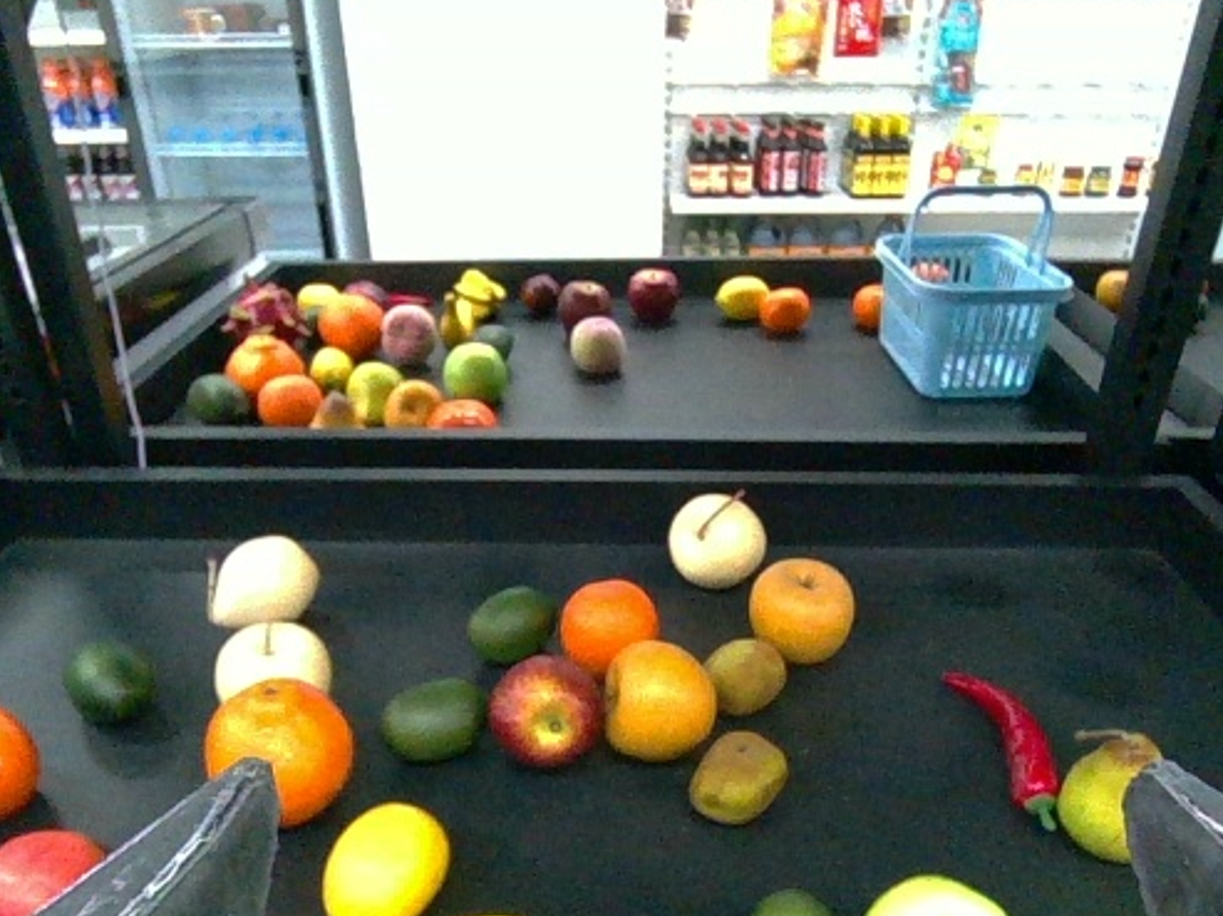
Measured against the kiwi located at (x=738, y=778), the red chilli located at (x=1013, y=740) falls to the right in the image.
The vertical direction in the picture that takes the blue basket located at (x=976, y=301) to the kiwi located at (x=738, y=778) is down.
The kiwi located at (x=738, y=778) sits, compared with the blue basket located at (x=976, y=301), to the left in the photo.
versus the blue basket located at (x=976, y=301), the kiwi located at (x=738, y=778) in camera depth: closer
Against the blue basket located at (x=976, y=301), in depth from the camera, the red chilli located at (x=1013, y=740) is closer.
In this shot, the vertical image direction of the red chilli located at (x=1013, y=740) with respect to the blue basket located at (x=976, y=301) is down.
